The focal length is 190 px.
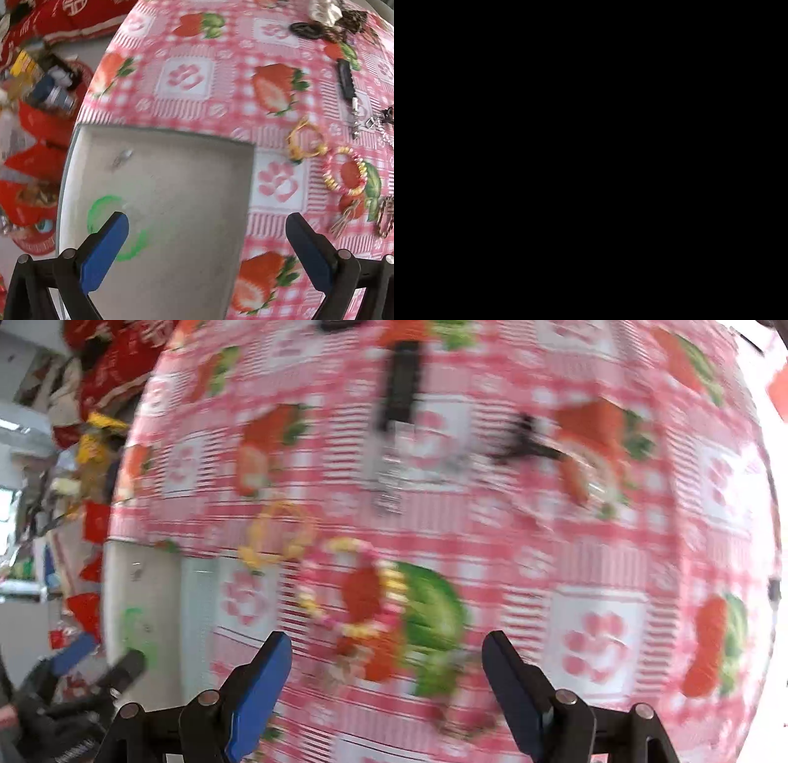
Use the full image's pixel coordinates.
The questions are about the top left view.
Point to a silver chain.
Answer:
[386,130]

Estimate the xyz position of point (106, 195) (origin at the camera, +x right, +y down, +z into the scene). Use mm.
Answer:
(-110, 43, 208)

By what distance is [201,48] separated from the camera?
0.812ft

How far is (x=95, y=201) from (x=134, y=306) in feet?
0.465

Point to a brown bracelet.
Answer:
(386, 219)

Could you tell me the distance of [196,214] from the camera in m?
0.193

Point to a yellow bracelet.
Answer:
[307,140]

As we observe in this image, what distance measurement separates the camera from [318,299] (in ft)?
0.506

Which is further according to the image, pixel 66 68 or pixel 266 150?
pixel 66 68

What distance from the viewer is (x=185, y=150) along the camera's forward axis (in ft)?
0.684

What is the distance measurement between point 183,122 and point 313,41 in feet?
0.877

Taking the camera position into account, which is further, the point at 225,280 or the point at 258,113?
the point at 258,113

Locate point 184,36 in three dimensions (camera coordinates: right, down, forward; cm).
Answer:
(-2.2, -19.8, 25.8)

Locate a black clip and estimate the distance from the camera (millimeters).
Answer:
(345, 78), 204 millimeters

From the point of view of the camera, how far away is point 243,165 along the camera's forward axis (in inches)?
7.76

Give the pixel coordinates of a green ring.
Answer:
(103, 219)

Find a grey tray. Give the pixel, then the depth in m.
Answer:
(174, 182), 0.203 m

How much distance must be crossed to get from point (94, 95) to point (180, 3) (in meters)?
0.256

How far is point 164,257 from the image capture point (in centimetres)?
18.6

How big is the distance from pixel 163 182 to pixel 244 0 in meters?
0.372

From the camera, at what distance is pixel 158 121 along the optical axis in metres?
0.229

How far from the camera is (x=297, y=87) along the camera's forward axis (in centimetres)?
21.6

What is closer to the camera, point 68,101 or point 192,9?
point 192,9
